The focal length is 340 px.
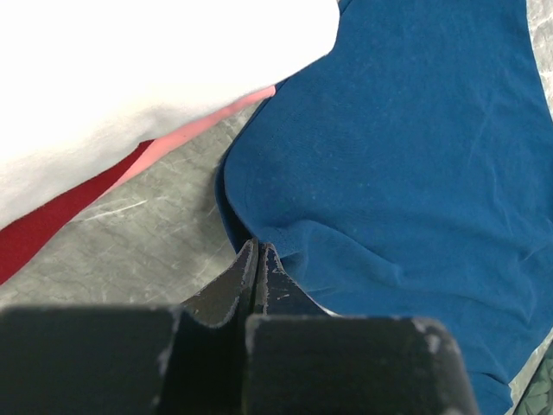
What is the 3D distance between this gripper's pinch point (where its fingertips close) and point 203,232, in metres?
0.095

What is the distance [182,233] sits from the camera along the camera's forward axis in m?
0.226

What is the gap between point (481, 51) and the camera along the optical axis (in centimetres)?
34.1

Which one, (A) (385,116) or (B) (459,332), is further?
(B) (459,332)

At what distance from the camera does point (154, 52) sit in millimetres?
113

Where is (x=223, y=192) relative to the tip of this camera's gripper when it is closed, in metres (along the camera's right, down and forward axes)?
(-0.030, -0.030, 0.084)

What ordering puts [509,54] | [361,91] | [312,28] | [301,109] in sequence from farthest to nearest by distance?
[509,54]
[361,91]
[301,109]
[312,28]

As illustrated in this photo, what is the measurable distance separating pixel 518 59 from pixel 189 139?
384 millimetres

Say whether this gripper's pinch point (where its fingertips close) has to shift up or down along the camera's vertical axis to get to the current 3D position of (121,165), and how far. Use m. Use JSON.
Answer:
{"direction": "up", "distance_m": 0.038}

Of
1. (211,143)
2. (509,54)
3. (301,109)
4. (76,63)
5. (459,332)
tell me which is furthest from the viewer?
(459,332)

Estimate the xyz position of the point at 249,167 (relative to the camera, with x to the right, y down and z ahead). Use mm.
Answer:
(-18, -30, 240)

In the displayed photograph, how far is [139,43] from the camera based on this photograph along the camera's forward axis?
0.110m

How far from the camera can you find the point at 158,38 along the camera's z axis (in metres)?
0.113

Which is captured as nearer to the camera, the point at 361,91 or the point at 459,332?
the point at 361,91

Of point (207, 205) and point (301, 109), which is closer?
point (207, 205)

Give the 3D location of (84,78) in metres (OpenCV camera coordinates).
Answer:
(-0.060, -0.041, 0.105)

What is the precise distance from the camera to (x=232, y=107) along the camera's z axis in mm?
205

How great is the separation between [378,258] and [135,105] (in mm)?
253

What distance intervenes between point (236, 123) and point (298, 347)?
21.2cm

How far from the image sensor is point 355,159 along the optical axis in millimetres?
287

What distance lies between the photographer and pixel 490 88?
0.361 meters

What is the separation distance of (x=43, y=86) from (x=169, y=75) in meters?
0.039

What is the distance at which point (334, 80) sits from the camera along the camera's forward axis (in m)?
0.260

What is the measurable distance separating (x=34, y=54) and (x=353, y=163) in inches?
9.22

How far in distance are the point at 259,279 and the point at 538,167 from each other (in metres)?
0.494

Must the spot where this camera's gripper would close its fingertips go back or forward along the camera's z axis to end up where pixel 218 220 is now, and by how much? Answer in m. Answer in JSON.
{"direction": "forward", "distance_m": 0.088}

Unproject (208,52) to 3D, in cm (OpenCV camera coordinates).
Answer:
(-2.5, -5.8, 12.5)
